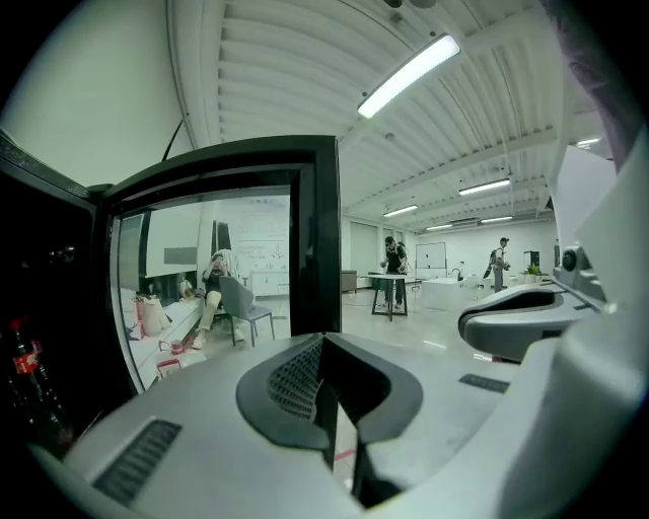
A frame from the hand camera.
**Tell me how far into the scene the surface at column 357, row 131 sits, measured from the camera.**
1.82 metres.

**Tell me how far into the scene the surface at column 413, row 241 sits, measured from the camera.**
5.30 metres.

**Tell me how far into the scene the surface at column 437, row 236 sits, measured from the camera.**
5.27 metres.

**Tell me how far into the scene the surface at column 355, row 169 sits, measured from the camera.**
3.08 metres.

